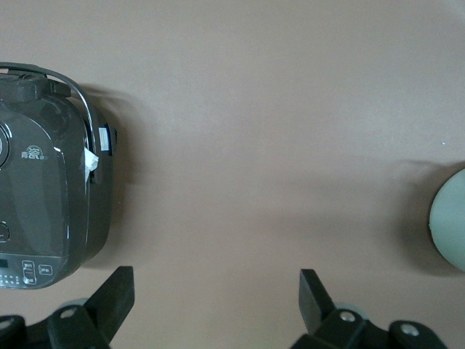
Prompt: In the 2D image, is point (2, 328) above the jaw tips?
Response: no

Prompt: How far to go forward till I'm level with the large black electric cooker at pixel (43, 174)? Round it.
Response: 28 cm

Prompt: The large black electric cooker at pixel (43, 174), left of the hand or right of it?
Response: left

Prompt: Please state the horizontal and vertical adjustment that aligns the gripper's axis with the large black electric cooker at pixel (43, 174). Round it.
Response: 29 cm to the left / 4 cm up

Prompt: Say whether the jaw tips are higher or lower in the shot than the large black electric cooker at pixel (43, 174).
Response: lower

